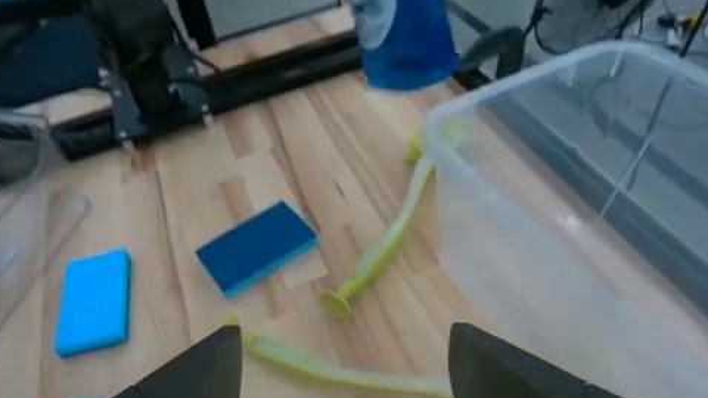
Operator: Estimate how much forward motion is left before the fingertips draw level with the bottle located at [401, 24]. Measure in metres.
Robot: 0.195 m
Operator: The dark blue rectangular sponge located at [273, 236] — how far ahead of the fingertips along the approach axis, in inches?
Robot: 13.8 in
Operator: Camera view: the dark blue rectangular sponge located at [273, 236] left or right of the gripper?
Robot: left
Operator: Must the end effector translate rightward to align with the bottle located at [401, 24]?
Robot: yes
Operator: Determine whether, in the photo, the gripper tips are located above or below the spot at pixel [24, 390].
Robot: above
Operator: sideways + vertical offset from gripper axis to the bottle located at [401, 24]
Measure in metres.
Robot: right by 0.043 m, then up by 0.086 m
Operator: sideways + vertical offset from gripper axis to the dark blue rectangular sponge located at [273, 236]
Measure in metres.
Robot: left by 0.041 m, then down by 0.085 m
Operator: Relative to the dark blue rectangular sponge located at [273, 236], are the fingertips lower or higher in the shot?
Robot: lower
